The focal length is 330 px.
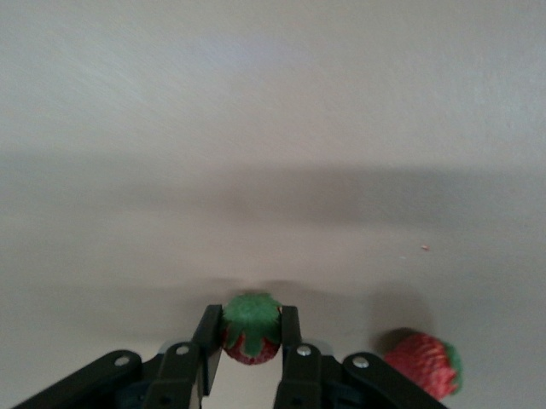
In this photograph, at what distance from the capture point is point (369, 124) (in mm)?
167

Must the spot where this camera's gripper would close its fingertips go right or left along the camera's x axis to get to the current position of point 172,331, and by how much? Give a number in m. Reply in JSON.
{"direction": "left", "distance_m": 0.050}

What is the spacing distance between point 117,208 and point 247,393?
0.137 meters

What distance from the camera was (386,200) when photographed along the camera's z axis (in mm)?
176

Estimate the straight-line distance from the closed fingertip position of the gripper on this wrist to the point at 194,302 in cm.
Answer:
4.5

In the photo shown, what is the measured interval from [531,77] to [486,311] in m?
0.129

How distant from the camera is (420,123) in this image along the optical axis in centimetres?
16.7

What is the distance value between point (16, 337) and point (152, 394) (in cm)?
16.4

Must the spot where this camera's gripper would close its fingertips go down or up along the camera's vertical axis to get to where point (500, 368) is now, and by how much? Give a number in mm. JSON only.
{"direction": "down", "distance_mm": 40}

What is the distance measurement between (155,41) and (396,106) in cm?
12.2

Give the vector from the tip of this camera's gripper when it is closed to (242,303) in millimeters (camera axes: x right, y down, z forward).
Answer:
(-5, -13, -5)

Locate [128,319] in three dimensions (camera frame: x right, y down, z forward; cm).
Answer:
(-8.6, 6.7, 19.3)

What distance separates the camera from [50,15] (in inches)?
6.13

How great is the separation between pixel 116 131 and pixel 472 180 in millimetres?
187

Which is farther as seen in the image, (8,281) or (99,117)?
(8,281)

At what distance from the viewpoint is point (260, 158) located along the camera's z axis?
171 millimetres

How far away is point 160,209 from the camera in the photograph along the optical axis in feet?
0.582

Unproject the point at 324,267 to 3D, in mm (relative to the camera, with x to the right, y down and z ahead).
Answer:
(28, 34, 185)

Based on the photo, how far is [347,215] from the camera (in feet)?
0.583

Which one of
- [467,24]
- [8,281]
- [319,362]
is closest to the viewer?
[319,362]

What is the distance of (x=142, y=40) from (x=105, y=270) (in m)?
0.124

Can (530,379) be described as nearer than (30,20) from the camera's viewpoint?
No

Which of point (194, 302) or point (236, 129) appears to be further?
point (194, 302)

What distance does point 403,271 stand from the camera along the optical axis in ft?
0.608

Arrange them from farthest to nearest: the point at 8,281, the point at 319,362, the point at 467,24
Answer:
the point at 8,281
the point at 467,24
the point at 319,362

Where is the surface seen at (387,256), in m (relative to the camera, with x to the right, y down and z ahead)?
(0.063, 0.028, 0.183)

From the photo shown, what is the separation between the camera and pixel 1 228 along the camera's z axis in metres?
0.180
